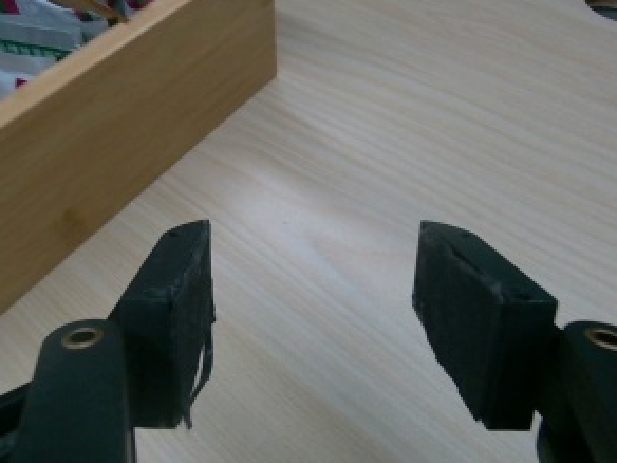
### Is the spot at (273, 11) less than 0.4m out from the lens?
Yes.

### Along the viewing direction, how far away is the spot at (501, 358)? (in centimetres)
7.4cm.

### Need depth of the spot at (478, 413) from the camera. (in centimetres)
7.9cm.

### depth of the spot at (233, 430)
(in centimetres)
16.6cm.

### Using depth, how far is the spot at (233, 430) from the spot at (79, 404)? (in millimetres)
125mm.

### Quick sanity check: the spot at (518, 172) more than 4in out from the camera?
Yes.

